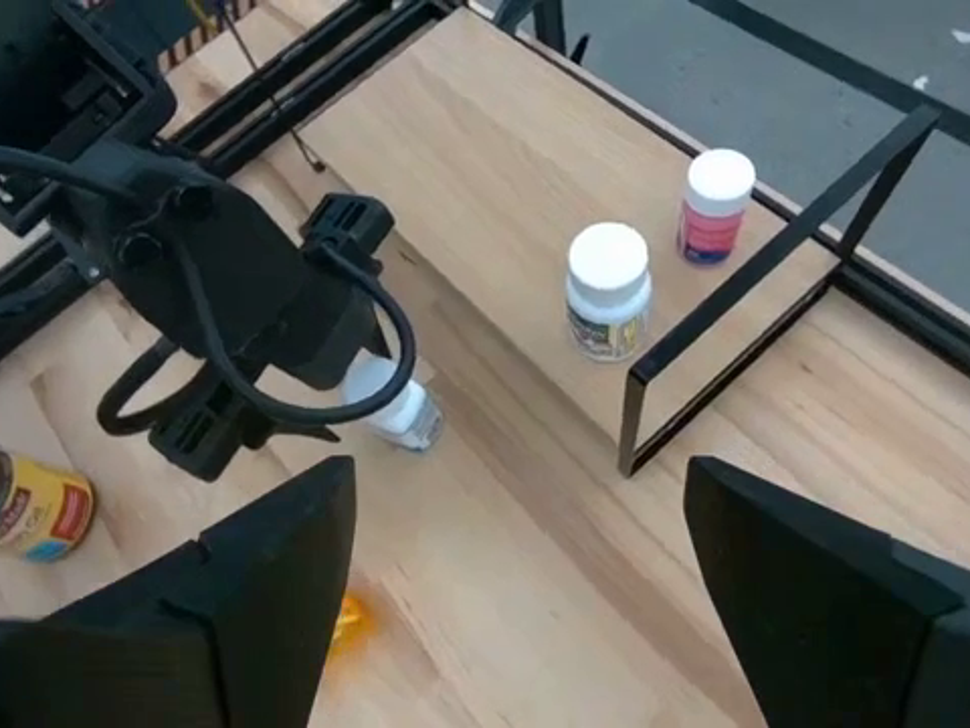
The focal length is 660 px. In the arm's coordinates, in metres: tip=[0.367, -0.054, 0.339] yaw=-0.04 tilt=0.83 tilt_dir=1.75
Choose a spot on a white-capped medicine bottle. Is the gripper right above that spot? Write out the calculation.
White-capped medicine bottle: at (607, 282)
Going straight down, the gripper lands at: (608, 631)
Error right in the picture ≈ 0.019 m
Error up in the picture ≈ 0.169 m
Picture right, in the arm's axes = (cos(yaw), sin(yaw)) = (cos(-0.04), sin(-0.04)) = (0.999, -0.040)
Picture up, in the arm's axes = (-sin(yaw), cos(yaw)) = (0.040, 0.999)
Move = error right · picture right + error up · picture up = 0.019 · (0.999, -0.040) + 0.169 · (0.040, 0.999) = (0.026, 0.168) m
New position = tip + move = (0.367, -0.054) + (0.026, 0.168) = (0.393, 0.114) m
Distance to move = √(0.026² + 0.168²) = 0.170 m
Lined up (within 0.02 m)? 0.170 ≥ 0.02, so no
